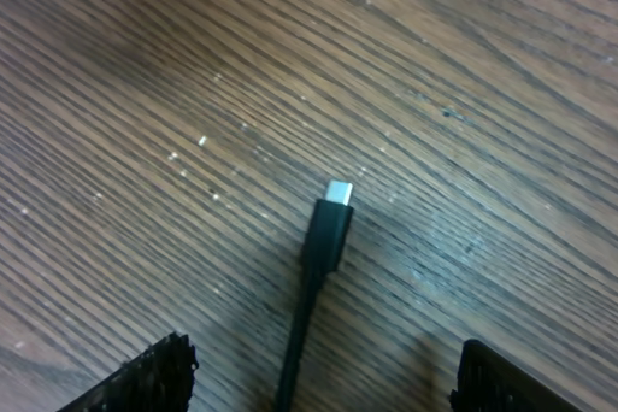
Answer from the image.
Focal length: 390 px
How would the gripper need to translate, in its own coordinates, for its tips to touch the connector @ [336, 192]?
0.00 m to the right, 0.03 m up, 0.04 m forward
